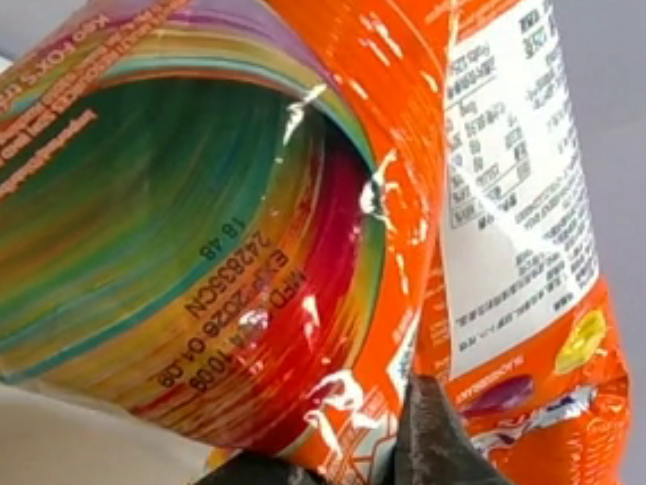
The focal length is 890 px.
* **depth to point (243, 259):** 10.2 cm
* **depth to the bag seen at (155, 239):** 10.2 cm
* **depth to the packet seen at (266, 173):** 10.5 cm
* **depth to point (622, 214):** 87.9 cm
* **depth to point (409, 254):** 11.4 cm
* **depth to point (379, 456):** 11.1 cm
